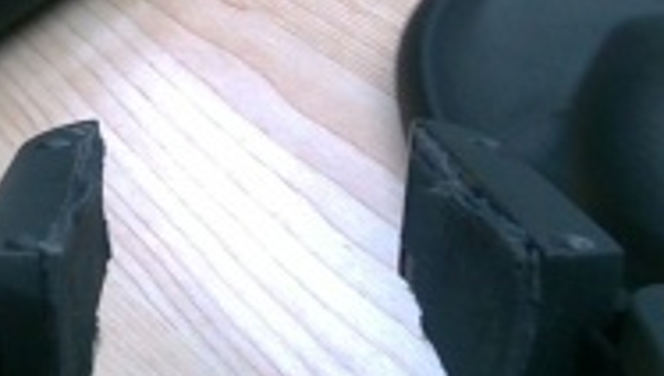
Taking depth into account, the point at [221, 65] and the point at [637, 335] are 7 in apart.
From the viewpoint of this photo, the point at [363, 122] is 8 in away.
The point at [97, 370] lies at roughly 7 in from the camera.
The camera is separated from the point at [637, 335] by 3 in.
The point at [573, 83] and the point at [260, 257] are 3 in apart.
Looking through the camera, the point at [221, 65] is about 9 in away.
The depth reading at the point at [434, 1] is 8 in.
